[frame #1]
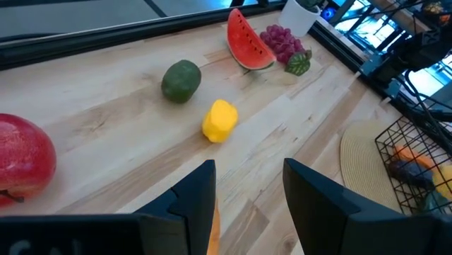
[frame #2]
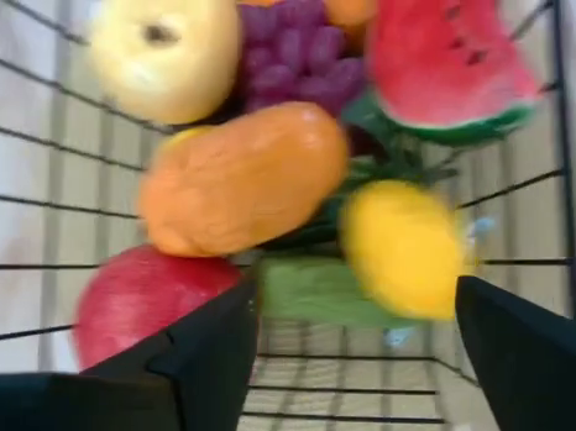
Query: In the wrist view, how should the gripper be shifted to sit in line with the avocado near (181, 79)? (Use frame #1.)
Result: Lining the jaws up with the avocado near (181, 79) requires a translation of 7.7 cm left and 1.1 cm up.
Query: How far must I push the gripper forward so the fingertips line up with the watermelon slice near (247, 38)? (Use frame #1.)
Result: The forward offset of the watermelon slice near (247, 38) from the gripper's fingertips along the approach axis is 38.3 cm.
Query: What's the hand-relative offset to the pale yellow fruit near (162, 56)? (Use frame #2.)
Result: For the tool tip to get to the pale yellow fruit near (162, 56), move it 8.1 cm left, 6.6 cm up and 9.7 cm forward.
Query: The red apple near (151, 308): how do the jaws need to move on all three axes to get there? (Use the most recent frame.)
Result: Seen from the gripper's frame, the fingertips reach the red apple near (151, 308) by moving 8.1 cm left, 3.4 cm down and 4.9 cm forward.
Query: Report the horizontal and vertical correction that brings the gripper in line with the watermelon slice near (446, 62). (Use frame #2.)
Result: Aiming the tool tip at the watermelon slice near (446, 62) without moving forward requires 4.0 cm right and 6.3 cm up.
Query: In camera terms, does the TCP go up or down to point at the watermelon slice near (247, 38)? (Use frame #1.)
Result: From the wrist cam's viewpoint, getting the tool on the watermelon slice near (247, 38) means going up.
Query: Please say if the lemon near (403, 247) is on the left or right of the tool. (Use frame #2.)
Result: The side of the gripper that the lemon near (403, 247) is on is the right.
